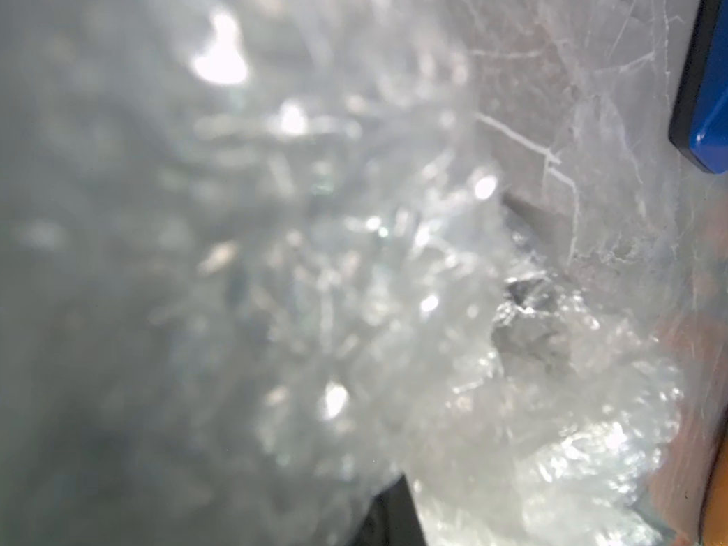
distance from camera to the surface at (655, 189)? I need it in centimetres. Digits only. -> 19.3
Depth to the surface at (545, 91), please. I need it in centimetres. Digits only. -> 12.2
Camera distance of the surface at (483, 86)? I need it in centimetres. Digits only. -> 10.5
Tell me by how much the surface at (528, 107) is farther from the camera than the surface at (361, 484). I need it in centimetres. Digits only. -> 3.0
The surface at (687, 218) — depth? I need it in centimetres. Digits only. -> 23.2
Determine whether the surface at (653, 443) is located at a distance greater than 30 centimetres from the camera. Reply YES or NO. -> NO
what's the real distance the surface at (483, 86) to the surface at (687, 218)
I need it in centimetres. Digits only. -> 19.2
